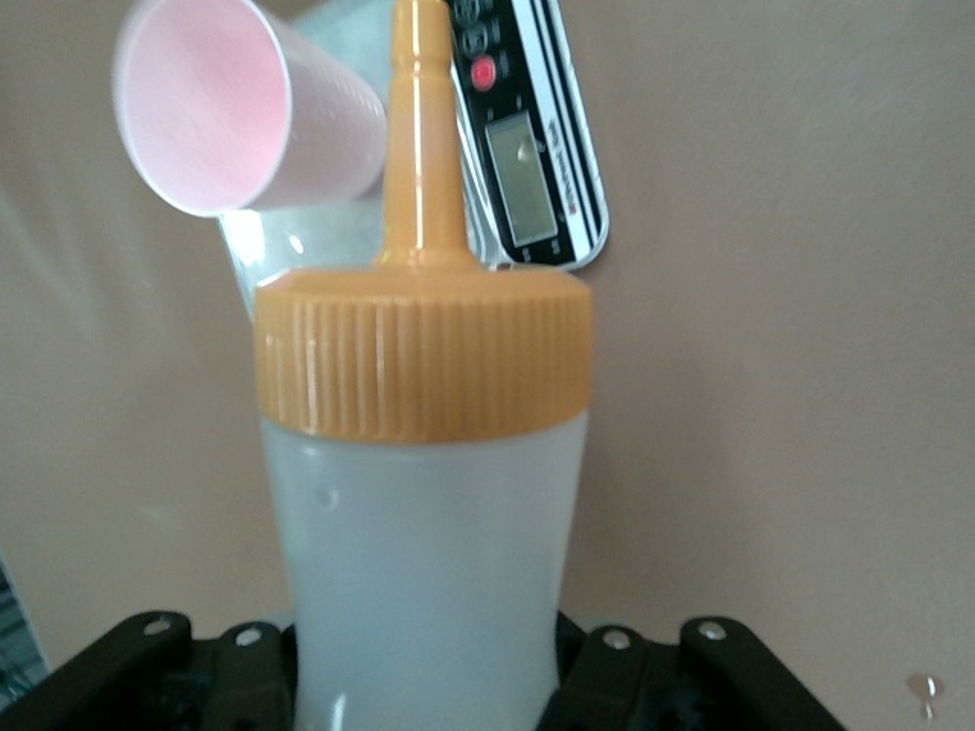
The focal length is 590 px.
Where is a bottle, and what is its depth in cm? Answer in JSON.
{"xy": [424, 376], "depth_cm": 7.0}
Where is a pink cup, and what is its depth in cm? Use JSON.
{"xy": [238, 114], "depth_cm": 25.5}
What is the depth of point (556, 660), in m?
0.109
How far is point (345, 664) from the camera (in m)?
0.083
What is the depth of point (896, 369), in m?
0.252
